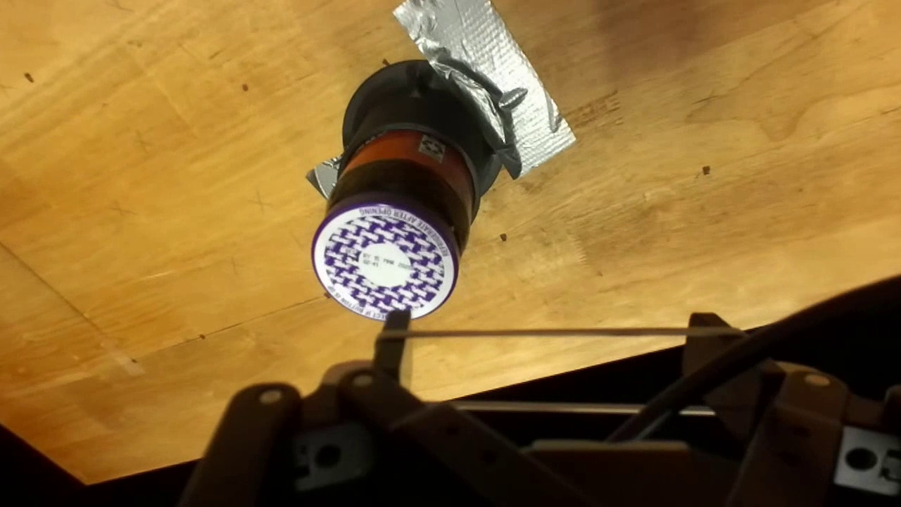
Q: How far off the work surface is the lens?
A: 0.315 meters
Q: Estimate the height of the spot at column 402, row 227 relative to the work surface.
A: 0.136 meters
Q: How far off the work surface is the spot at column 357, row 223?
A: 0.135 meters
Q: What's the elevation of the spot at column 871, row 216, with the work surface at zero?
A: 0.000 meters
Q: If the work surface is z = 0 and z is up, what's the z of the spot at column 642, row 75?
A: 0.000 meters
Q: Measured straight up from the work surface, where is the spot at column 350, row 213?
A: 0.135 meters
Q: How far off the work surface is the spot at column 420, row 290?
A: 0.136 meters
